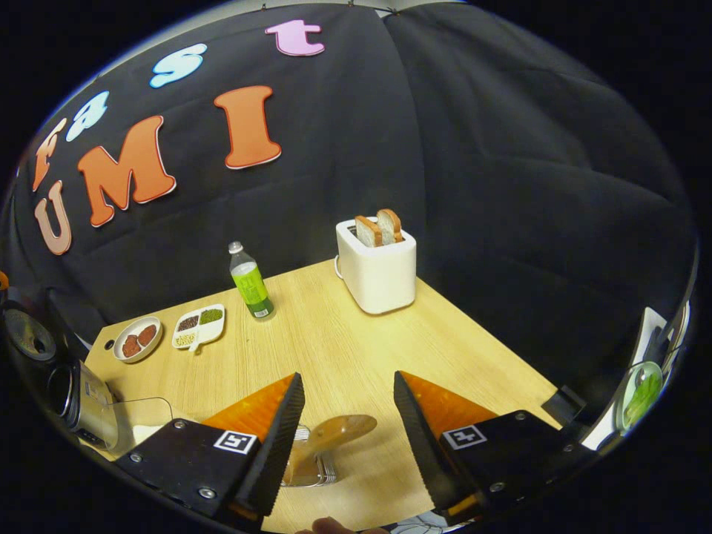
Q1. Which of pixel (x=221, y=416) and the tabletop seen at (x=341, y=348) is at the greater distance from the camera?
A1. The tabletop seen at (x=341, y=348).

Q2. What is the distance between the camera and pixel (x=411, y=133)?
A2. ~692 mm.

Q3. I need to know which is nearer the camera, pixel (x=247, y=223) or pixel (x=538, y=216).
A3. Pixel (x=538, y=216).

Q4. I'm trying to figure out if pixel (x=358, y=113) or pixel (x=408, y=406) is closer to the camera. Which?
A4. Pixel (x=408, y=406).

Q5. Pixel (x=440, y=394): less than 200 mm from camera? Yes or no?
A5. Yes.

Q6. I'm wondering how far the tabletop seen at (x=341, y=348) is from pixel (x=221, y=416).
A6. ~350 mm.

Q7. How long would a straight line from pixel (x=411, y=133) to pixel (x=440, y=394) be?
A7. ~858 mm.

